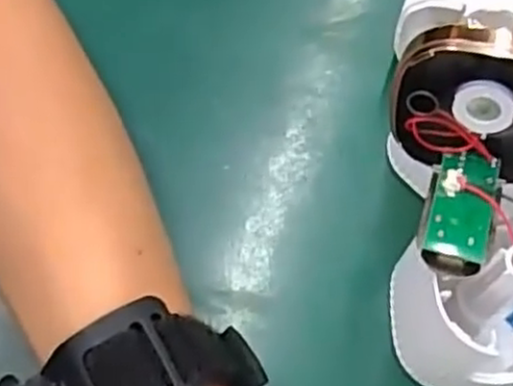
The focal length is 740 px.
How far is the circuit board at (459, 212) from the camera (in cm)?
22.2
